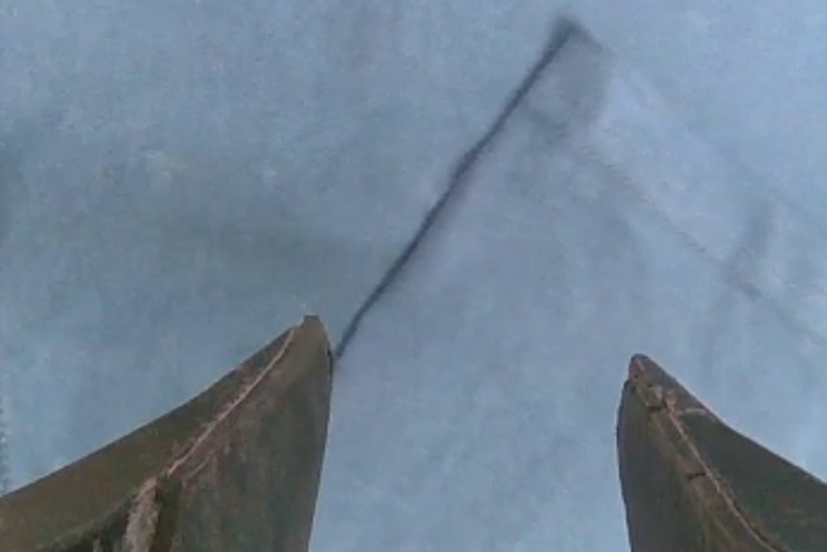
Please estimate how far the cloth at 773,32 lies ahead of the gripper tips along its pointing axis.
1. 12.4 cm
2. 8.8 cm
2
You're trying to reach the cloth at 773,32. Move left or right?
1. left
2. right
2
